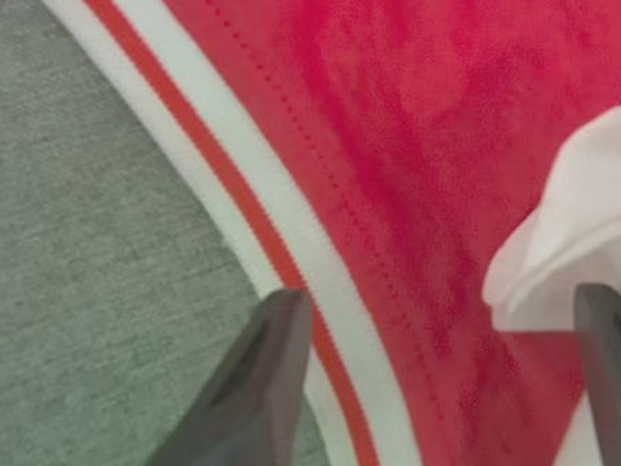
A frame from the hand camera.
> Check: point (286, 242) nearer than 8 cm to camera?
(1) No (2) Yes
(1) No
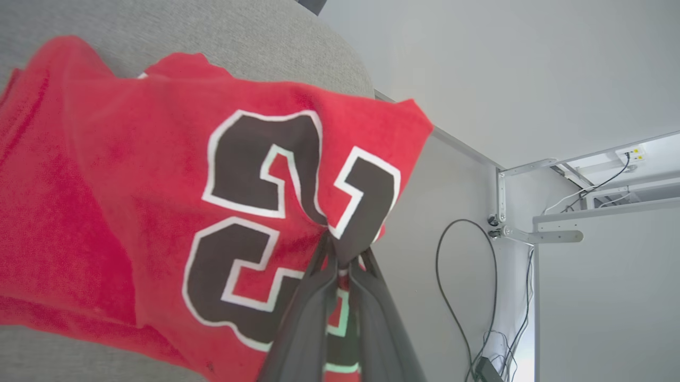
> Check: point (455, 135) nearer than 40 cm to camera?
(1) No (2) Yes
(1) No
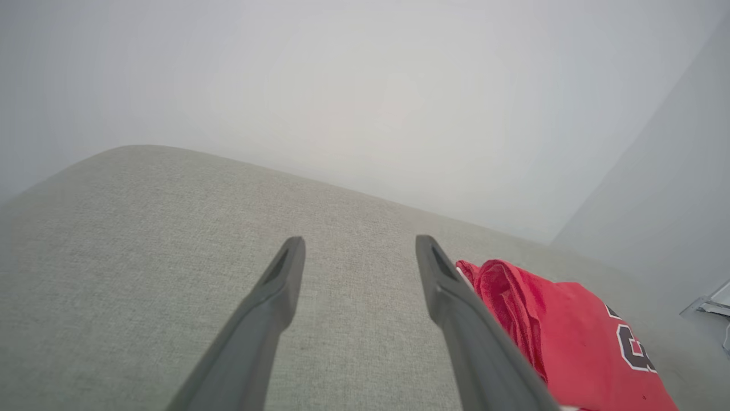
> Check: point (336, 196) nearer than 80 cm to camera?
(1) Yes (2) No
(1) Yes
